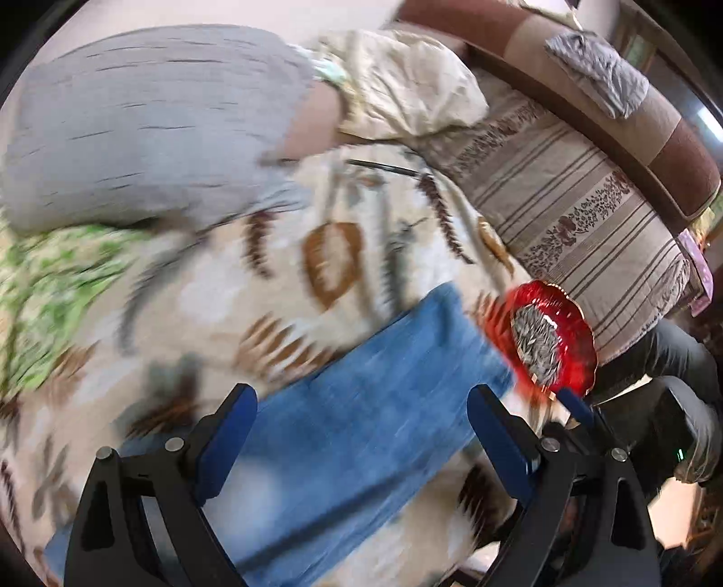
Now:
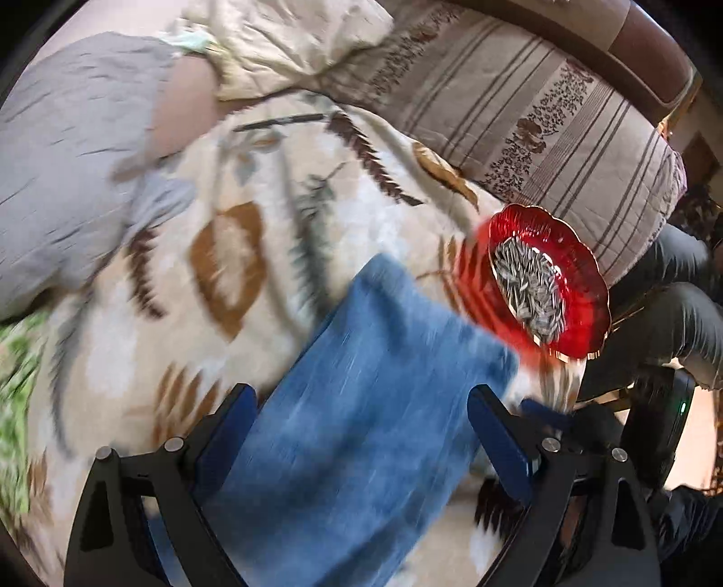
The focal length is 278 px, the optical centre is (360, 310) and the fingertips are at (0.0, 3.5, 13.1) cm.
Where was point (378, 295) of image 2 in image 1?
[441, 306]
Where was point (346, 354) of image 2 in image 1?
[412, 336]
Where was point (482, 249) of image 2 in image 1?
[508, 307]
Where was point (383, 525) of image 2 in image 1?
[396, 470]
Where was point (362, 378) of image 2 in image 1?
[417, 355]
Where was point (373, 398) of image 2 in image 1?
[419, 371]
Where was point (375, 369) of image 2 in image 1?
[426, 351]
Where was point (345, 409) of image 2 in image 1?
[400, 372]
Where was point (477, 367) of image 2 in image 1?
[487, 375]
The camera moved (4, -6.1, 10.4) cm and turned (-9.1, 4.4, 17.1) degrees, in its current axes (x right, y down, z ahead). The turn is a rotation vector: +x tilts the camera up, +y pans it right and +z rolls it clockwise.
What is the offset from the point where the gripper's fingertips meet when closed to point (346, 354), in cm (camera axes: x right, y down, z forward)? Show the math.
In image 1: (412, 336)
Lens distortion: small
With the camera's turn undone = (412, 336) rotated by (9.1, -4.4, -17.1) degrees = (389, 279)
Shift in y = 279 - 354 = -75 px
Pixels from centre = 279 - 310 = -31 px
Depth = (focal length * move down - pixels from centre * move ahead) / shift = (278 * (-6.1) - (-31) * 10.4) / (-75) = (-1695.8 - (-322.4)) / (-75) = -1373.4 / (-75) = 18.3 cm
Right of the camera = (x - centre x) * depth / focal length = (346 - 360) * 18.3 / 278 = -0.9 cm
Down from the camera = (y - centre y) * depth / focal length = (354 - 310) * 18.3 / 278 = 2.9 cm
Offset = (right, down, depth) - fingertips = (-0.9, 2.9, 18.3) - (0.0, 3.5, 13.1) = (-0.9, -0.6, 5.2) cm
Would the fingertips close on that exact spot? no
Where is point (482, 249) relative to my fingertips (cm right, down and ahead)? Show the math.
In image 1: (508, 307)
Lens distortion: too large to triangulate
Depth by eye ≈ 29.8 cm
Right of the camera ≈ 14.4 cm
Down from the camera ≈ -7.1 cm
Offset = (right, down, depth) - fingertips = (14.4, -7.1, 29.8) - (0.0, 3.5, 13.1) = (14.4, -10.6, 16.7) cm
Would the fingertips close on that exact spot? no
